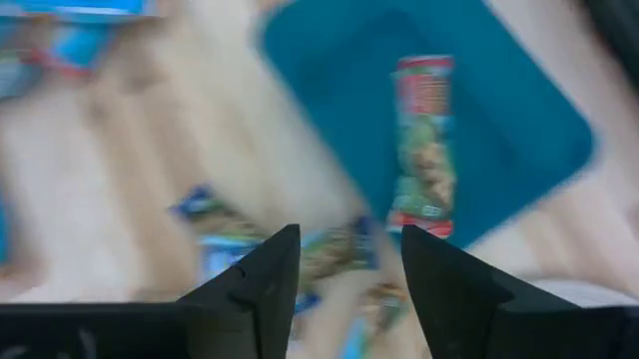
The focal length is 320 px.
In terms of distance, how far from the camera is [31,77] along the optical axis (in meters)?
0.298

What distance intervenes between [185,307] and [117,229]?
291mm

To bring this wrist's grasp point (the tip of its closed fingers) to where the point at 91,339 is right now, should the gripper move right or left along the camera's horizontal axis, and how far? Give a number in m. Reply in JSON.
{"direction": "left", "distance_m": 0.036}

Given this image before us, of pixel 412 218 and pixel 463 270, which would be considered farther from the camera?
pixel 412 218

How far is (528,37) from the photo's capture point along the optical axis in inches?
9.74

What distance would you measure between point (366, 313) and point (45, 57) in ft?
1.200

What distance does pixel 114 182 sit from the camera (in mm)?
280

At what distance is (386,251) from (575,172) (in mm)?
129

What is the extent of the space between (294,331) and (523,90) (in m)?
0.235

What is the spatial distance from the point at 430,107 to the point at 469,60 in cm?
4.3

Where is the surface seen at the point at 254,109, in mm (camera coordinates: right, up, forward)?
(-55, 61, 270)

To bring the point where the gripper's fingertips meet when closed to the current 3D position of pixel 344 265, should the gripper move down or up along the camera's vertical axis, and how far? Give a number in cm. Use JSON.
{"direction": "down", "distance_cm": 4.1}

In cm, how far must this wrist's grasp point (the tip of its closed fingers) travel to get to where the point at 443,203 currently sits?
13.1

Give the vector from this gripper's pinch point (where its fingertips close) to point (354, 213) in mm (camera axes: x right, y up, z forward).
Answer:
(16, -6, 145)

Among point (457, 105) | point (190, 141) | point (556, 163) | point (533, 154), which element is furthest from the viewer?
point (190, 141)

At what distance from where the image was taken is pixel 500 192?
23.0 cm

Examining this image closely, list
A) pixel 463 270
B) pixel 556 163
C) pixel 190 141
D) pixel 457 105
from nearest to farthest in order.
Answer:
pixel 463 270 < pixel 556 163 < pixel 457 105 < pixel 190 141

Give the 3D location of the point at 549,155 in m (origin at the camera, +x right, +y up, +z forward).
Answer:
(0.150, 0.018, 0.210)

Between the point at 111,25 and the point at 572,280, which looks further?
the point at 111,25

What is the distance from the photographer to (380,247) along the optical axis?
0.249m

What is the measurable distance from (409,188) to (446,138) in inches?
2.36

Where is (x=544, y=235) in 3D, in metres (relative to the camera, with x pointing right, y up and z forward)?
(0.165, -0.040, 0.236)

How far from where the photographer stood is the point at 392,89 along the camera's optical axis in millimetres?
254

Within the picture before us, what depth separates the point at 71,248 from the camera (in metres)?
0.281

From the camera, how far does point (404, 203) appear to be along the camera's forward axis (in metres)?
0.218

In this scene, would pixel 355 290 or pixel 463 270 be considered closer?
pixel 463 270

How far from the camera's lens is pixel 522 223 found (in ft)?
0.784
